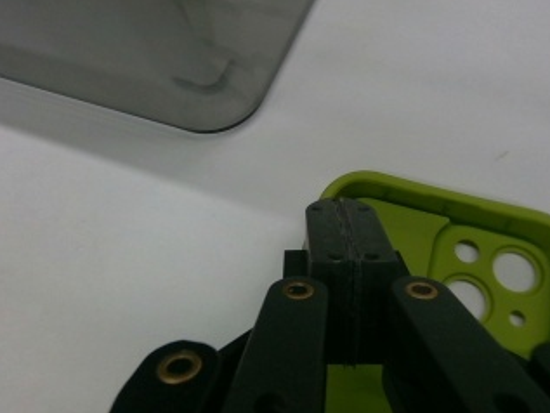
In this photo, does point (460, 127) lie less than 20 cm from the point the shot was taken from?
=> Yes
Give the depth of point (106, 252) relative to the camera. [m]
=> Estimated at 0.130 m.
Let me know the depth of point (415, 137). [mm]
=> It's roughly 131 mm from the lens.
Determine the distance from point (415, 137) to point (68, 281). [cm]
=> Just about 12.7 cm.
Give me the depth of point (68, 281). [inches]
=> Its depth is about 5.0 in.
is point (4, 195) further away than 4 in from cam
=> Yes
